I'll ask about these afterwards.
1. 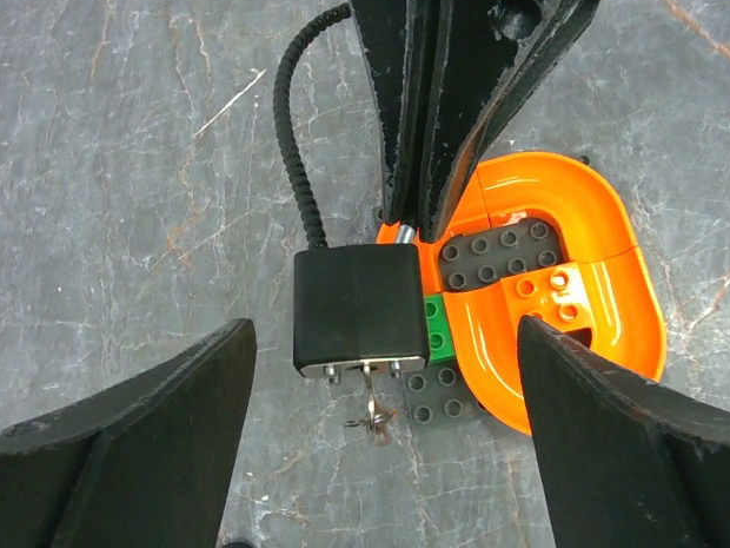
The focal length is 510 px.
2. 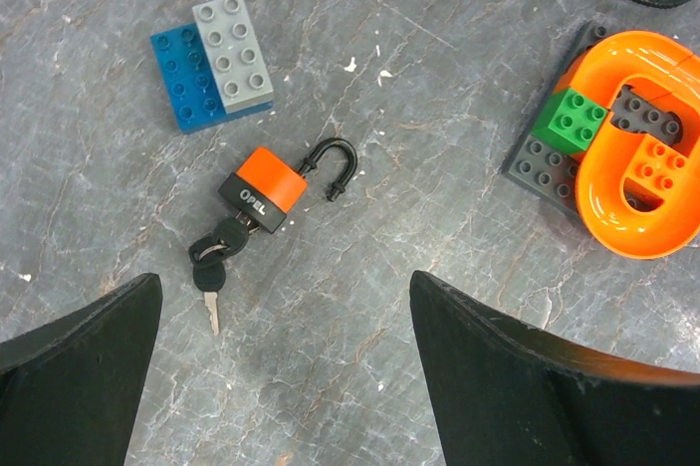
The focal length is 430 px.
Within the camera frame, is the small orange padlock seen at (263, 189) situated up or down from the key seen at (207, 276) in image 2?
Up.

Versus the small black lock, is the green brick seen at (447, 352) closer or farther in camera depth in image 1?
Farther.

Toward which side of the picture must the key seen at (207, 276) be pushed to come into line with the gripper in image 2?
Right.

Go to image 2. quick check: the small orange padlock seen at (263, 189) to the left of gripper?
Yep.

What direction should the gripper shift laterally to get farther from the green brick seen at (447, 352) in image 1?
Left.

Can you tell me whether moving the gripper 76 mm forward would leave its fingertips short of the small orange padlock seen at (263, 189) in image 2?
Yep.

